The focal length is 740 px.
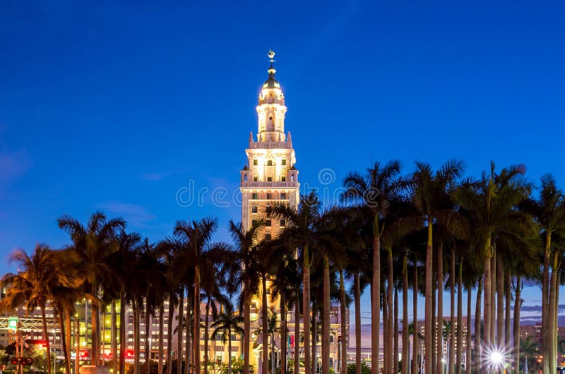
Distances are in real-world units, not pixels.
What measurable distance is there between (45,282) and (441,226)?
30670 millimetres

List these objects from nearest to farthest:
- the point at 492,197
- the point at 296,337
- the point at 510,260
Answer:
1. the point at 492,197
2. the point at 510,260
3. the point at 296,337

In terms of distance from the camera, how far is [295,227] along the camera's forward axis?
54.6m

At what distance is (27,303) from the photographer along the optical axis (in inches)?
2371

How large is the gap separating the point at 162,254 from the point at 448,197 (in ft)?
88.3

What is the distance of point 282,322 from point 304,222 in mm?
25770

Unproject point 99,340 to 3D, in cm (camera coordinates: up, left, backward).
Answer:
(-1386, 1653, -6712)

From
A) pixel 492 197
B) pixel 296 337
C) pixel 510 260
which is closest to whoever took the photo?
pixel 492 197

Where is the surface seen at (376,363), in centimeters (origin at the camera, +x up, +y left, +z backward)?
(-1243, -665, -5250)

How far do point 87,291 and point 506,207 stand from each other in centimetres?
3768

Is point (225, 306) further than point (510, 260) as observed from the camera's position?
Yes

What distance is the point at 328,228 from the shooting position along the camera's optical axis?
179ft

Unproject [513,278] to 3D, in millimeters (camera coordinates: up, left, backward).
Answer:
(-8826, -22322, -71812)

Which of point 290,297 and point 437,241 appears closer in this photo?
point 437,241

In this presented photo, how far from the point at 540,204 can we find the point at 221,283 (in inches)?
1066

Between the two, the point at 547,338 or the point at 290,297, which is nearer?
the point at 547,338

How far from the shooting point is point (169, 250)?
65.9m

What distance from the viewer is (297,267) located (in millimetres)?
68312

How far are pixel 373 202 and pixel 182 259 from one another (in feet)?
59.5

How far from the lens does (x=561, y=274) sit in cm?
6519

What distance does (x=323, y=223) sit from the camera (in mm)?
54812

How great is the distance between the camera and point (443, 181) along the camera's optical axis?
5191 centimetres

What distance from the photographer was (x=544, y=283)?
179 ft
